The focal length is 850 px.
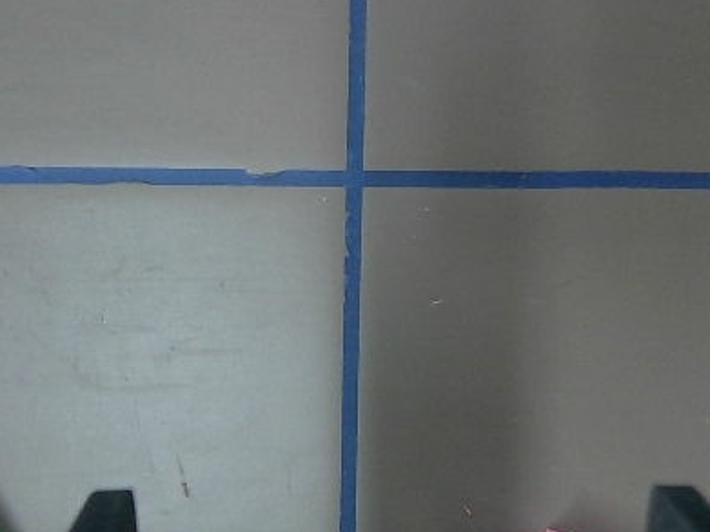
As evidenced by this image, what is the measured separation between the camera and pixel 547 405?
1.708 ft

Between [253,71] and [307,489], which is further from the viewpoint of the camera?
[307,489]

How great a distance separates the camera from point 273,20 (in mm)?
487

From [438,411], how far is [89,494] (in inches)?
8.73

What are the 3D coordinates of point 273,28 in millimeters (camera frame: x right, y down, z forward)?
(-47, -135, 487)

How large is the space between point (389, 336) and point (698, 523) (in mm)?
385

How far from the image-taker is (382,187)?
0.501 meters

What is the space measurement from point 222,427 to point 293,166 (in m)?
0.164

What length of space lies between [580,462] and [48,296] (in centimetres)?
33.9

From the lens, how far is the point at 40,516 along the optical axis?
0.516 m

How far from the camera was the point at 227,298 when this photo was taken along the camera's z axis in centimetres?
50.5

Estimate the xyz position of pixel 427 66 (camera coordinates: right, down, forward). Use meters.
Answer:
(0.041, -0.114, 0.494)

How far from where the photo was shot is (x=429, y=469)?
523 mm

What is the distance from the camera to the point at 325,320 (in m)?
0.509

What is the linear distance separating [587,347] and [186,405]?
0.246m

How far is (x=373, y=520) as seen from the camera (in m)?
0.525

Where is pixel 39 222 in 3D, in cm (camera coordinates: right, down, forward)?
(-18.5, -2.6, 49.5)

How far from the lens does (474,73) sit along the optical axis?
49.5cm

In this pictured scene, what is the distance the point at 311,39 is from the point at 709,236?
26.1 centimetres
